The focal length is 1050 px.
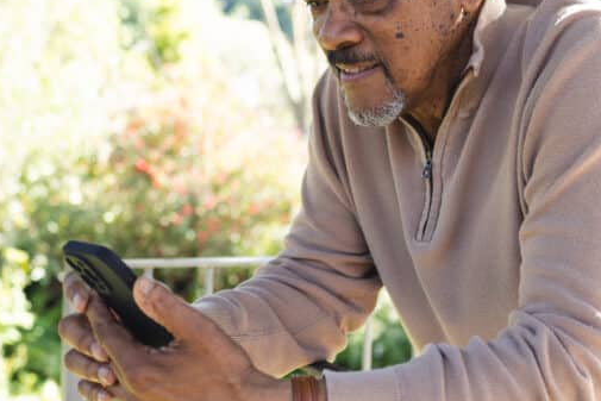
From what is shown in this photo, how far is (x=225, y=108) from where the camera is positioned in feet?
34.2

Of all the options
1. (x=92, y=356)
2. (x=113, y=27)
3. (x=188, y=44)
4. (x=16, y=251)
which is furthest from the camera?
(x=188, y=44)

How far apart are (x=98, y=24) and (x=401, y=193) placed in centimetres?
1234

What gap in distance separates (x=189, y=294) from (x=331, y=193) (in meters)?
8.80

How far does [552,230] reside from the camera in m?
1.13

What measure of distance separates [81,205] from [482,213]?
363 inches

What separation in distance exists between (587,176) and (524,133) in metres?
0.15

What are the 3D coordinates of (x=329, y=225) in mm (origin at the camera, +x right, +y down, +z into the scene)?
(47, 41, 1721)

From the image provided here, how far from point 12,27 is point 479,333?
10.9 m

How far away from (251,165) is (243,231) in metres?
0.63

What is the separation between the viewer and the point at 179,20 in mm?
20560

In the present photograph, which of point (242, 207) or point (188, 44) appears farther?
point (188, 44)

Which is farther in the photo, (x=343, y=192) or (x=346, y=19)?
(x=343, y=192)

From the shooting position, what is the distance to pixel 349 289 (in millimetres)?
1712

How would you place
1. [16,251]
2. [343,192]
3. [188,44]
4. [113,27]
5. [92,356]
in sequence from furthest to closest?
[188,44]
[113,27]
[16,251]
[343,192]
[92,356]

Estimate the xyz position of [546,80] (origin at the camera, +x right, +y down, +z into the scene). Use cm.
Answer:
(28, -14, 121)

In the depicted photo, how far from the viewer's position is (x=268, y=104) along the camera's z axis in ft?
57.2

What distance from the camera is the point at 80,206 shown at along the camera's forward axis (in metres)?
10.3

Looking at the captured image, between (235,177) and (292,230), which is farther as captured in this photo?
(235,177)

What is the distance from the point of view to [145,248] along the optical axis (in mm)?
10096

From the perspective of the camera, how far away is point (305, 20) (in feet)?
50.8

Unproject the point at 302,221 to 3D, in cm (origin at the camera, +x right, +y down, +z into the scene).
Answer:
(0, 4, 174)

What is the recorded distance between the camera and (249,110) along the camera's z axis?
1083 cm
